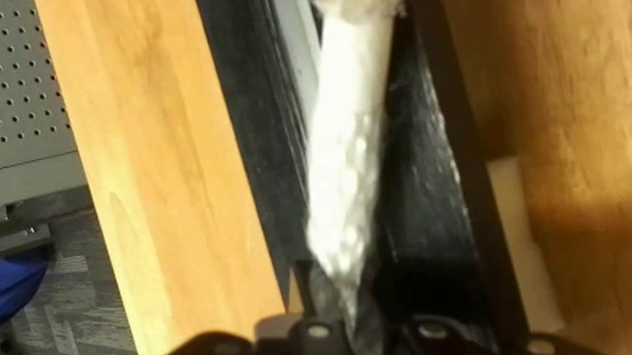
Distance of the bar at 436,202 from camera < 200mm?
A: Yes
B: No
A
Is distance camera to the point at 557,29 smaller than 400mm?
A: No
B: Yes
B
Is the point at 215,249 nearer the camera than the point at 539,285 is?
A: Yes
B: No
B
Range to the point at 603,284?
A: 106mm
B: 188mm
B
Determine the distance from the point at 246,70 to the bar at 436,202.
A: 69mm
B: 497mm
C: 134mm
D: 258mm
A
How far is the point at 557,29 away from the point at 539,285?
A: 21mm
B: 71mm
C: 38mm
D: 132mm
B
